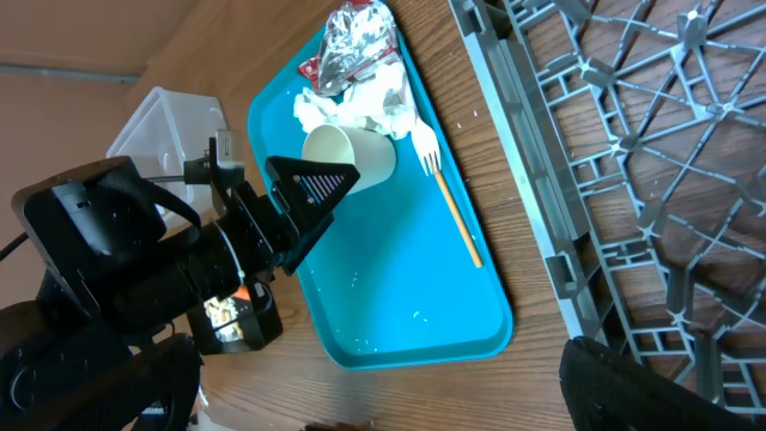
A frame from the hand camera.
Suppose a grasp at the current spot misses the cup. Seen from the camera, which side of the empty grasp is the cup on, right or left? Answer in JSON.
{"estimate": "left"}
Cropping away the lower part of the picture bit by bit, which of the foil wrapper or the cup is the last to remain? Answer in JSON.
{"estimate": "the foil wrapper"}
